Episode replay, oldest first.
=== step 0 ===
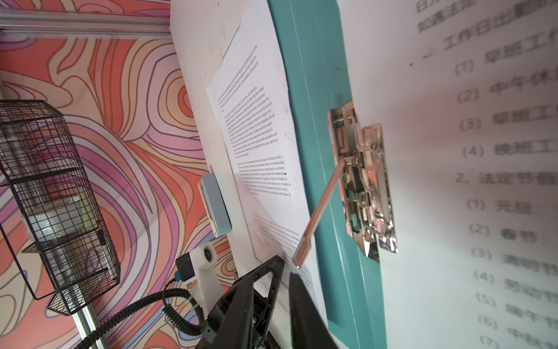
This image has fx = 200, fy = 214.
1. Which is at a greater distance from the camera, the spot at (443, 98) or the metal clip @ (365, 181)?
The metal clip @ (365, 181).
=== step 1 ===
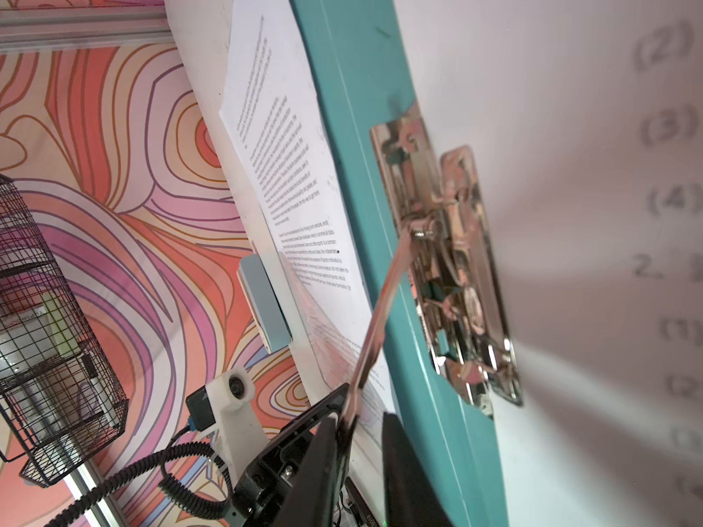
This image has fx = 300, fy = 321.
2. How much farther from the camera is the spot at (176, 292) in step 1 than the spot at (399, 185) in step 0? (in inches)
17.8 inches.
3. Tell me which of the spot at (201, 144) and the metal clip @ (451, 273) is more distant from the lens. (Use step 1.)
The spot at (201, 144).
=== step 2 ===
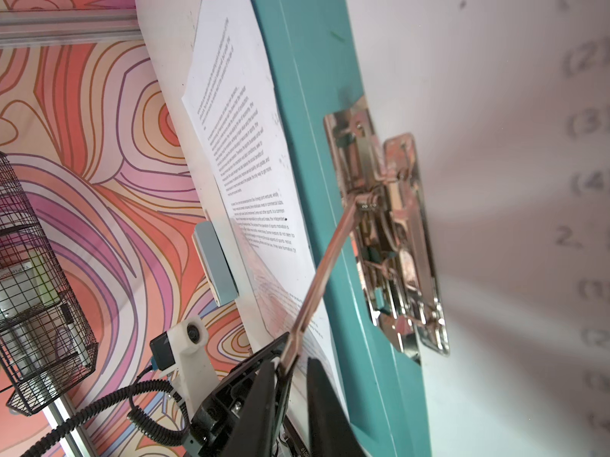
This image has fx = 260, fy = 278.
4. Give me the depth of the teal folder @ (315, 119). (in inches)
Approximately 4.3 inches.
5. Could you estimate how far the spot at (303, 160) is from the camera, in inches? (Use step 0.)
Approximately 6.7 inches.
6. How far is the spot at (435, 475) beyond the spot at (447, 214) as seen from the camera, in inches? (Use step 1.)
Approximately 3.0 inches.
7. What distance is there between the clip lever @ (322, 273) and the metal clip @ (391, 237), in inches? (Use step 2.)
Approximately 1.1 inches.
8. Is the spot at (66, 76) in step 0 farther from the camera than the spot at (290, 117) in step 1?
Yes.
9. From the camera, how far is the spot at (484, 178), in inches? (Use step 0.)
Approximately 2.9 inches.
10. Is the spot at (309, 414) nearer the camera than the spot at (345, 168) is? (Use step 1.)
No.
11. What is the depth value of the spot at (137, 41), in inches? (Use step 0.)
Approximately 21.0 inches.
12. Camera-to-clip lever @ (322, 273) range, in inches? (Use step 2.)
Approximately 3.8 inches.
